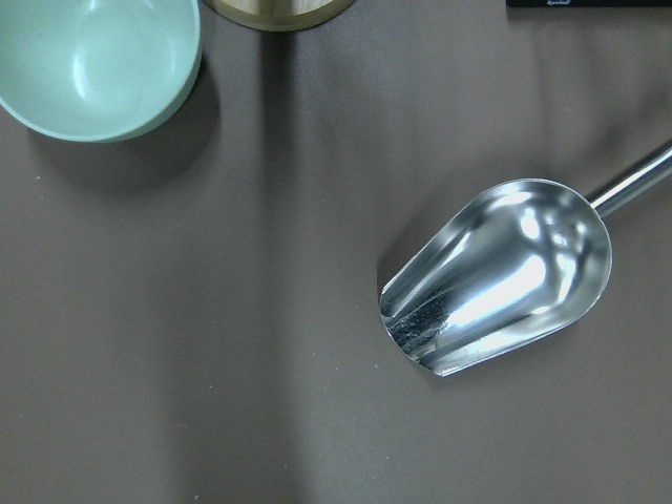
Q1. What's the z-distance of the scoop seen at (494,278) from the camera? Round it.
A1. Somewhere near 32 cm.

Q2. What's the z-distance of point (479,174) from the camera? Round it.
A2. Somewhere near 34 cm.

Q3. What's the z-distance of point (635,418) from the camera? Round it.
A3. Somewhere near 33 cm.

Q4. What's the z-distance of point (12,118) from the camera? Round it.
A4. Somewhere near 34 cm.

